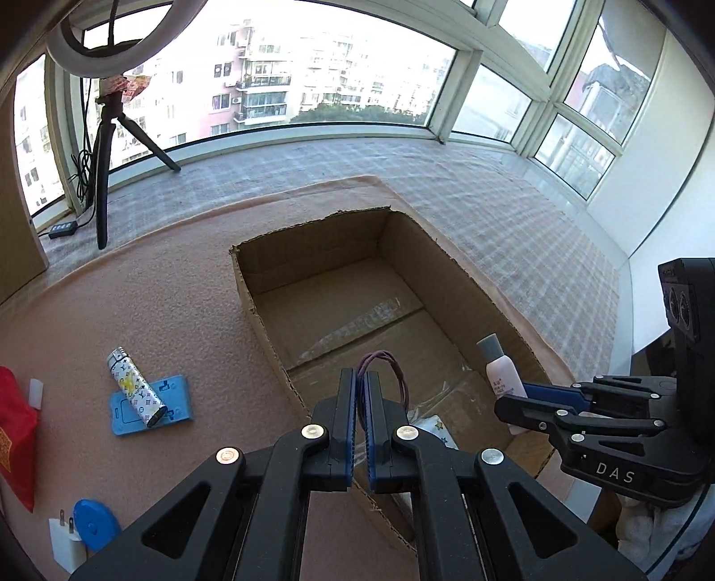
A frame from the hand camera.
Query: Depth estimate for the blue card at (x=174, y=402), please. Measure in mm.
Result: 163 millimetres
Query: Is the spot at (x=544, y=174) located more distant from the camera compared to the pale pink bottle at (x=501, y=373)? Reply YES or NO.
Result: YES
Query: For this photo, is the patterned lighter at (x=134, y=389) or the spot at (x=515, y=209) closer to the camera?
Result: The patterned lighter at (x=134, y=389)
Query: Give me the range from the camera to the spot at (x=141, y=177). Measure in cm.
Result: 31.6 centimetres
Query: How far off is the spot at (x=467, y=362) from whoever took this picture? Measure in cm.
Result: 24.9 centimetres
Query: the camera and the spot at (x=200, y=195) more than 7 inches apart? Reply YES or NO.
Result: YES
